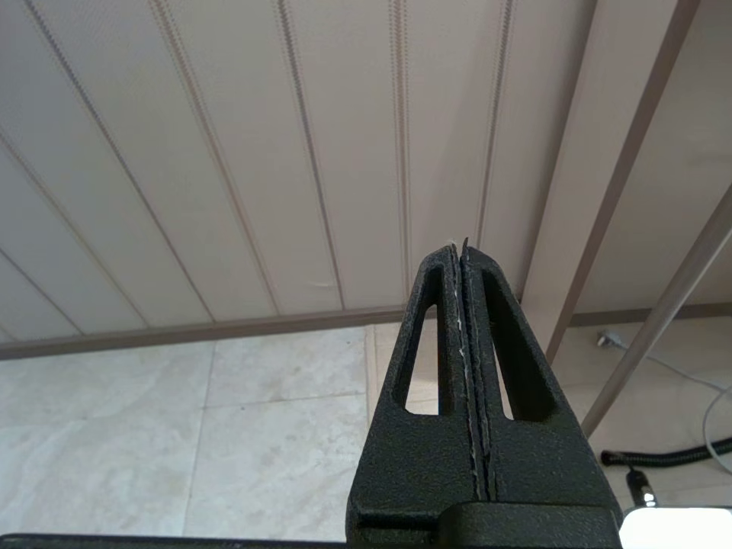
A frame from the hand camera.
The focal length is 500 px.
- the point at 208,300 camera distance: 933 mm.
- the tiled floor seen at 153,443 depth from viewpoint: 886 mm.
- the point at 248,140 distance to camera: 682 mm.
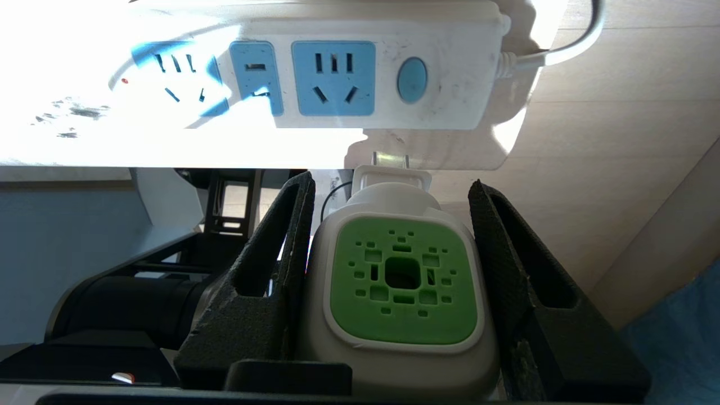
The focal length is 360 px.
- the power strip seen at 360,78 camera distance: 159 mm.
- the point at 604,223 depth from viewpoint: 1381 mm.
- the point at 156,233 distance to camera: 1103 mm.
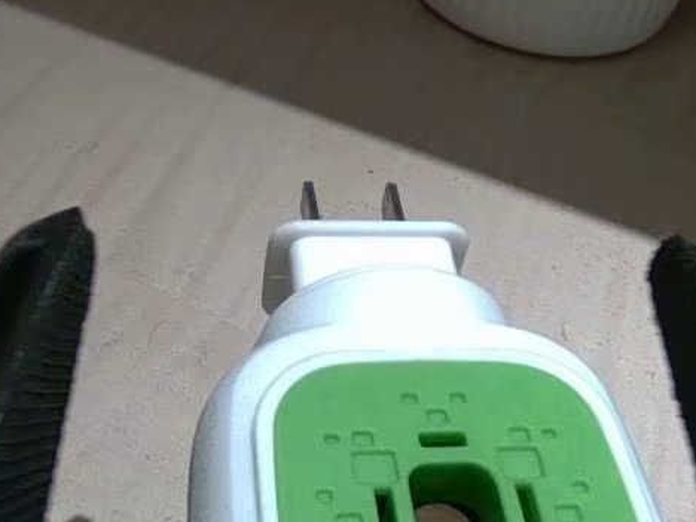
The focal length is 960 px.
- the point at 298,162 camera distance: 256 mm.
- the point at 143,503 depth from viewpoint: 176 mm.
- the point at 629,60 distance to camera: 313 mm.
